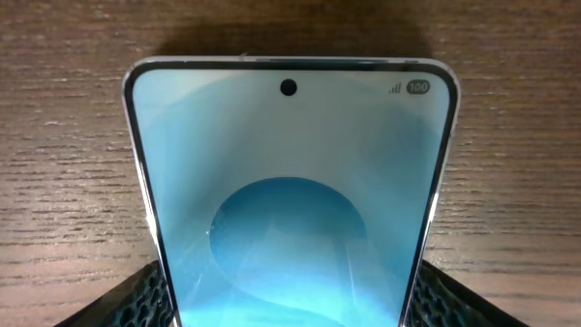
Query: How far back from the lens is the spot at pixel column 290, row 313? Give it in centimetres.
Result: It's 8.0cm away.
Query: How far into the scene is the spot at pixel column 462, row 27, counting from the camera? Give it in centimetres.
Result: It's roughly 6.5cm from the lens.
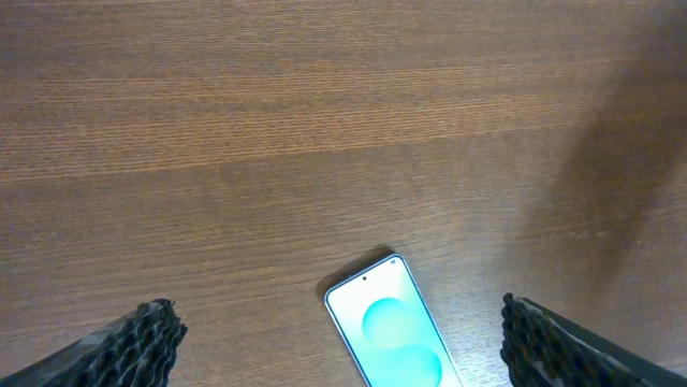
Query: How far back from the lens is the spot at pixel column 60, row 49? Give it in centimetres.
Result: It's 23.3cm away.
Query: How far into the scene is the spot at pixel column 120, row 177, counting from the camera? Give it in centimetres.
Result: It's roughly 24.1cm from the lens.
